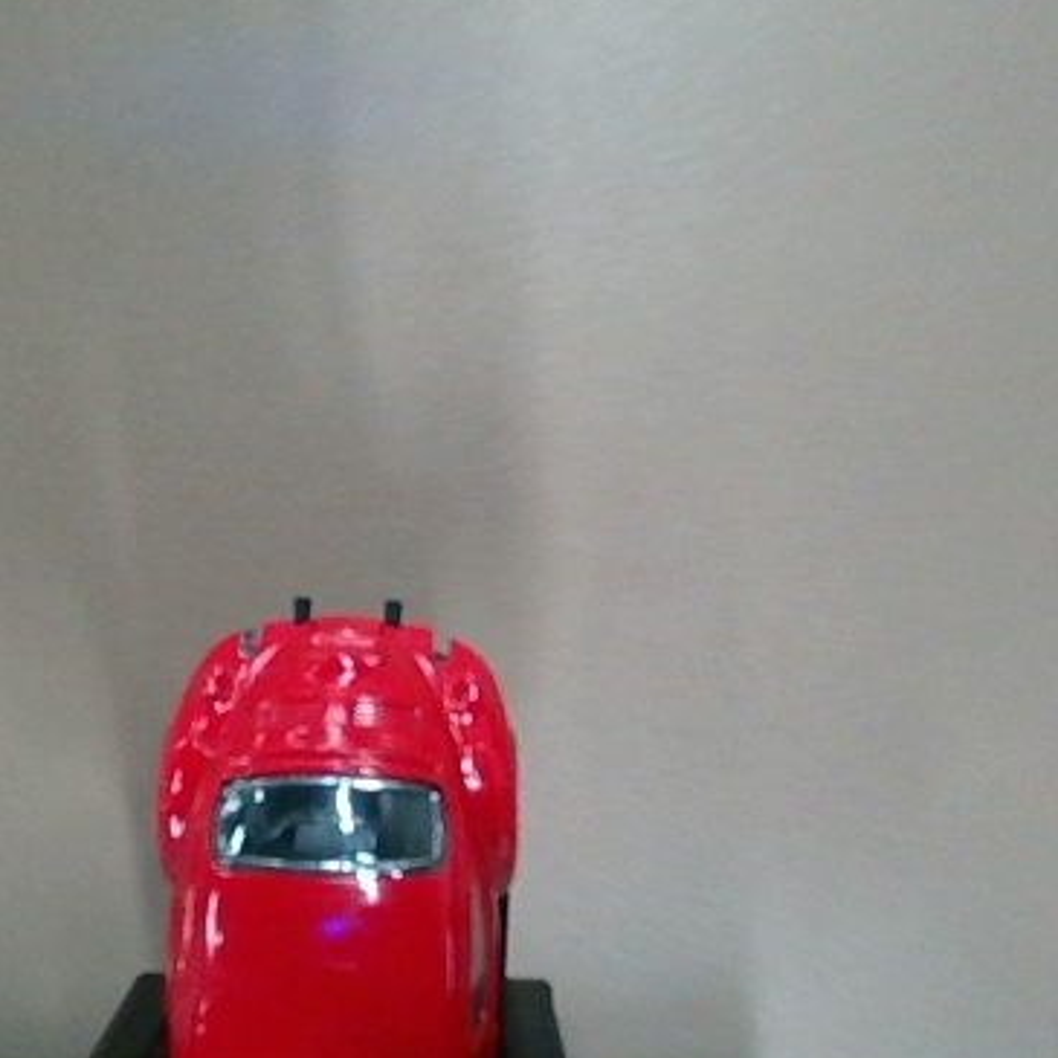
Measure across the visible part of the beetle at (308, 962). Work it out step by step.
True size ≈ 4.1 cm
Edge pixels: (169, 962), (502, 962)
Size in pixels = 502 − 169 = 333 px
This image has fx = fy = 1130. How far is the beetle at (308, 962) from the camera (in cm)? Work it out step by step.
Distance from the camera = focal length × true size / size in pixels = 1130 × 4.1 / 333 = 13.9 cm
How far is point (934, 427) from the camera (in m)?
0.212
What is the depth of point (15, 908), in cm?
22.1
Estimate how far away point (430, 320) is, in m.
0.206
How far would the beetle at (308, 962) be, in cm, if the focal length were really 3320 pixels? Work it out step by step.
Distance from the camera = focal length × true size / size in pixels = 3320 × 4.1 / 333 = 40.9 cm
